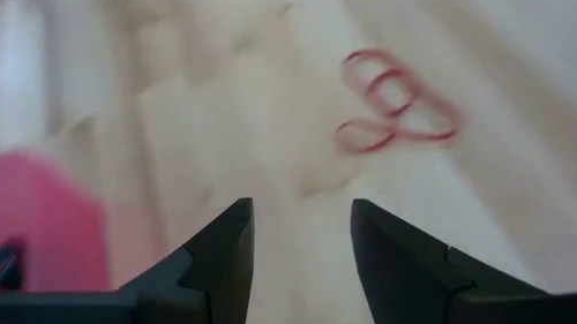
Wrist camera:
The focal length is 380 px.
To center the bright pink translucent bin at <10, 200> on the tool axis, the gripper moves 19 cm to the left and 6 cm down.
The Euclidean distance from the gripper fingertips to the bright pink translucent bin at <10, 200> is 23 cm.
